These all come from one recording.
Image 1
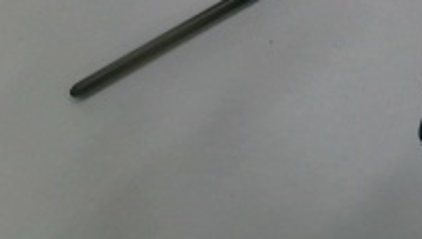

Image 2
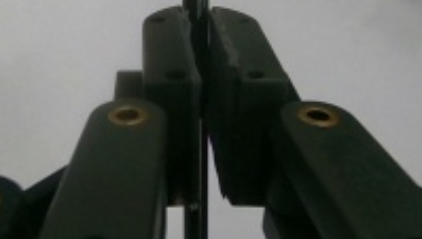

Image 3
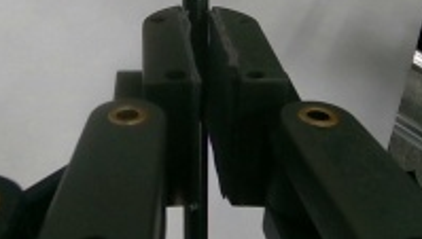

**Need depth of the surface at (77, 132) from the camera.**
about 23.0cm

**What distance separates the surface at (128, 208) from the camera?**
about 5.9cm

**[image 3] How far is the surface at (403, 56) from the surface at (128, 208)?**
about 39.2cm

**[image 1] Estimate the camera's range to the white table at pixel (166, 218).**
about 17.3cm

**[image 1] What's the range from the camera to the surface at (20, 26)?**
about 18.6cm

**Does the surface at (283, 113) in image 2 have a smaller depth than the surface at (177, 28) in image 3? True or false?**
true

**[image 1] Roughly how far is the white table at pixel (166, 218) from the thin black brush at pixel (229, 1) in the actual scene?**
about 8.9cm

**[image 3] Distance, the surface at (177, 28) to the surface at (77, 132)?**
about 14.3cm

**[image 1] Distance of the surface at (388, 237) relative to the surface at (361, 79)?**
about 5.8cm

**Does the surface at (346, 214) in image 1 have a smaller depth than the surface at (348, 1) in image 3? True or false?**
true

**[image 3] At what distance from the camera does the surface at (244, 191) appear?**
about 9.3cm

